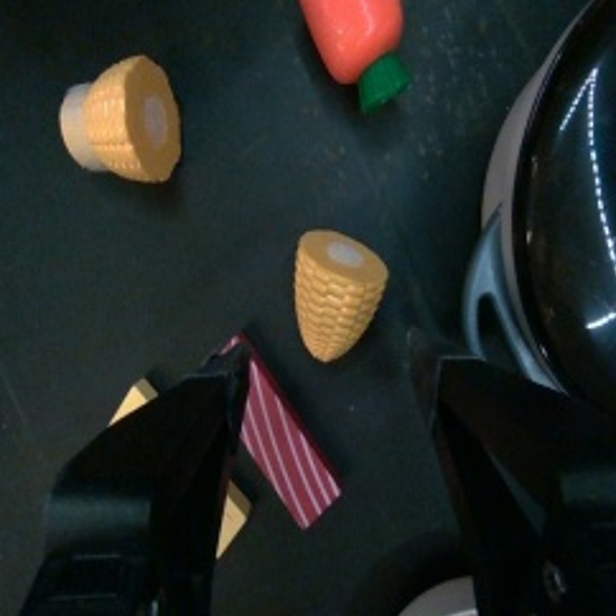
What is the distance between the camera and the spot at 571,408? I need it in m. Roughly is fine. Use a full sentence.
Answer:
The distance between the lens and the spot at 571,408 is 0.09m.
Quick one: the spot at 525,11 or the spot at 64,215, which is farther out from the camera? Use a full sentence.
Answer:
Of the pair the spot at 64,215 and the spot at 525,11, the one farther out is the spot at 64,215.
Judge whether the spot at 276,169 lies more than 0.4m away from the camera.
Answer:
nope
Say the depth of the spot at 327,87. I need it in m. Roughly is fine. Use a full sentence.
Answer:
The camera sees the spot at 327,87 at a depth of 0.19m.
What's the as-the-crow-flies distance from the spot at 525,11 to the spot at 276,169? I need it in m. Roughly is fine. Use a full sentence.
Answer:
From the spot at 525,11 to the spot at 276,169 it is 0.12m.
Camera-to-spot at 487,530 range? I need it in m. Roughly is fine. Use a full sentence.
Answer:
The camera sees the spot at 487,530 at a depth of 0.10m.
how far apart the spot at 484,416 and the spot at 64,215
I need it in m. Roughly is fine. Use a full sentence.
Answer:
The distance of the spot at 484,416 from the spot at 64,215 is about 0.21m.
